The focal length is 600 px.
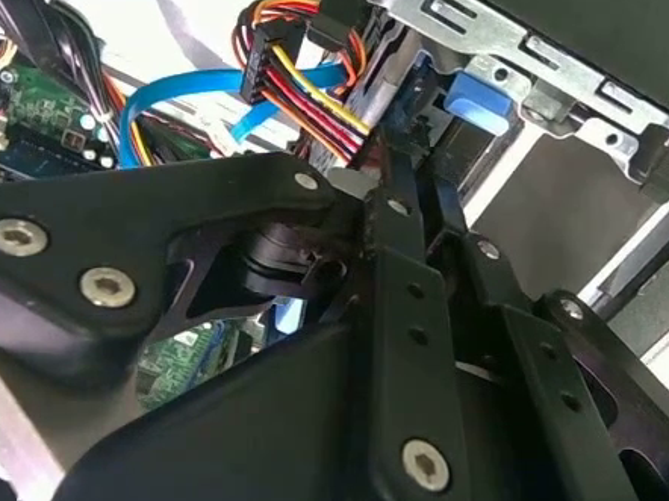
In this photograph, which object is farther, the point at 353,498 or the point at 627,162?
the point at 627,162

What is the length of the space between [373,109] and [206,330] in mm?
266

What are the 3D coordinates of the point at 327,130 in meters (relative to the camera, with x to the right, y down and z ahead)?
(-0.002, -0.032, 0.160)

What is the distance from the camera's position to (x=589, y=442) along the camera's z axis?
0.08 m

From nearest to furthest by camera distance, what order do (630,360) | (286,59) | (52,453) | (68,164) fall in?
1. (52,453)
2. (630,360)
3. (286,59)
4. (68,164)

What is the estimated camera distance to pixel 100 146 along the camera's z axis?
1.033ft

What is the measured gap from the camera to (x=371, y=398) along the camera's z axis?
7.3 cm

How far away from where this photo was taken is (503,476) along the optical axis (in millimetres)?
80

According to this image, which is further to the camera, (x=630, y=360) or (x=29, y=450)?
(x=630, y=360)

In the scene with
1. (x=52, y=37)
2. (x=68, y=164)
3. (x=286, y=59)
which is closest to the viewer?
(x=286, y=59)

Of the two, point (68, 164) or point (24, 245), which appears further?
point (68, 164)

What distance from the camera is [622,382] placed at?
0.351ft

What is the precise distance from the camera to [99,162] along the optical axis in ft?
1.05

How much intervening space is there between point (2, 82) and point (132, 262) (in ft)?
0.91

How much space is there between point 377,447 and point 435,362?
1.9 centimetres

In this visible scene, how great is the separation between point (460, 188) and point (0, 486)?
1.107ft

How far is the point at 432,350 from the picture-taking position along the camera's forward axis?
0.08m

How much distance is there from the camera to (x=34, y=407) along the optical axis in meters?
0.07

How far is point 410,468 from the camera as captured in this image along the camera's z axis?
0.07m

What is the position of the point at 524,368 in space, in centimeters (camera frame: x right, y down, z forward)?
(2.9, 1.8, 9.2)

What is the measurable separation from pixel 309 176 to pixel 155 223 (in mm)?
38

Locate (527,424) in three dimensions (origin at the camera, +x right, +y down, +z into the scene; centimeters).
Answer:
(2.8, 2.5, 8.6)
